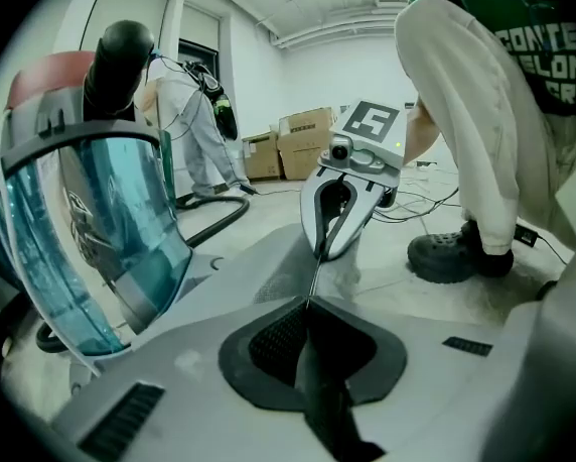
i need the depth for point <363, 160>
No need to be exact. 15 cm
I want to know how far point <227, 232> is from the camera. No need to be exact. 61 cm
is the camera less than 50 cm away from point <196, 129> No
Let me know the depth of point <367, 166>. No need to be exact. 15 cm
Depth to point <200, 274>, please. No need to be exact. 23 cm
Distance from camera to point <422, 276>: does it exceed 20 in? No
